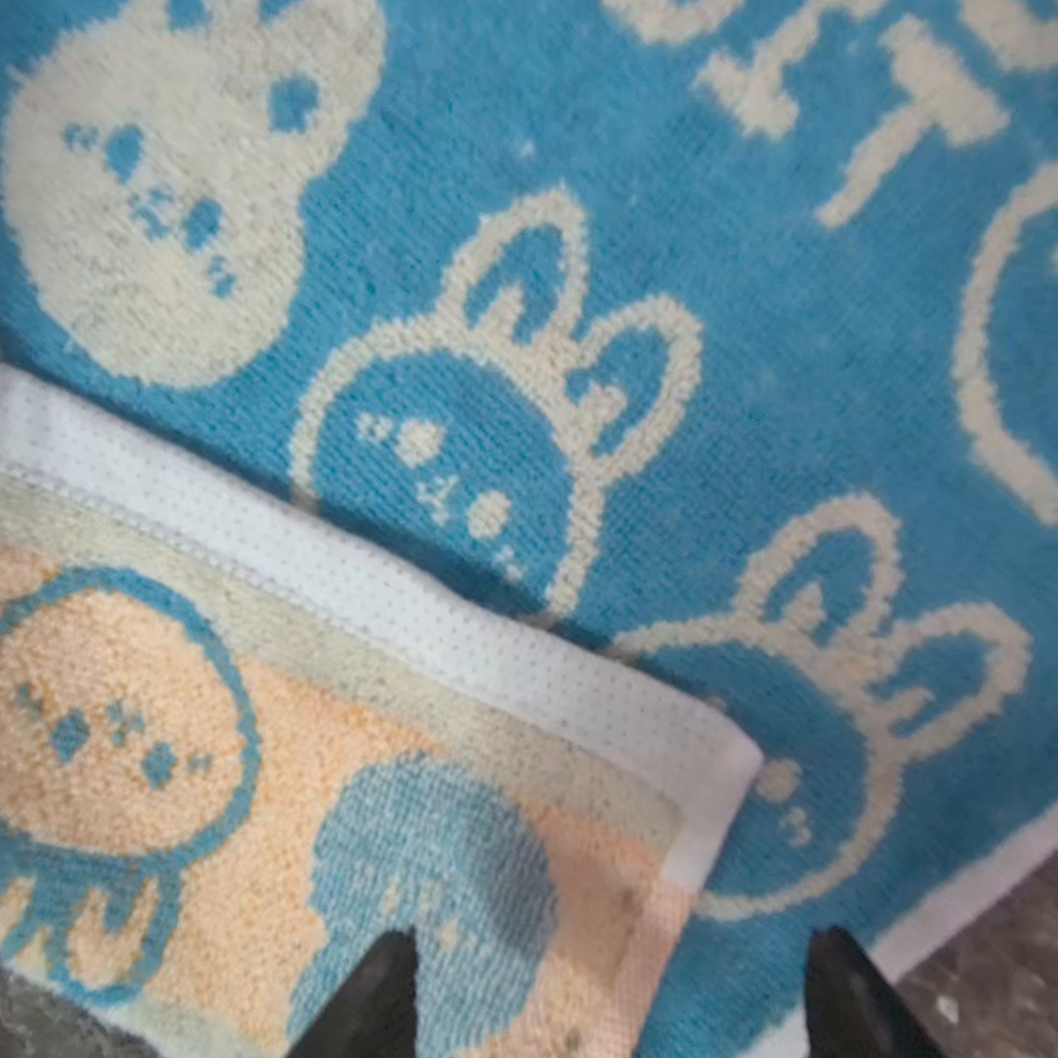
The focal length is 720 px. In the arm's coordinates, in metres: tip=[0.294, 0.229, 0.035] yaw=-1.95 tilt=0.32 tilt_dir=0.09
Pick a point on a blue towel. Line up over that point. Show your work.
Blue towel: at (909, 314)
Where the gripper would land: (618, 878)
Gap right in the picture: about 0.039 m
Gap up in the picture: about 0.079 m
Picture right, in the arm's axes = (cos(yaw), sin(yaw)) = (cos(-1.95), sin(-1.95)) = (-0.370, -0.929)
Picture up, in the arm's axes = (-sin(yaw), cos(yaw)) = (0.929, -0.370)
Move = gap right * picture right + gap up * picture up = 0.039 * (-0.370, -0.929) + 0.079 * (0.929, -0.370) = (0.059, -0.065) m
New position = tip + move = (0.294, 0.229) + (0.059, -0.065) = (0.353, 0.164) m
Distance to move = sqrt(0.059^2 + (-0.065)^2) = 0.088 m
Lined up before moving (within 0.02 m)? 0.088 >= 0.02, so no
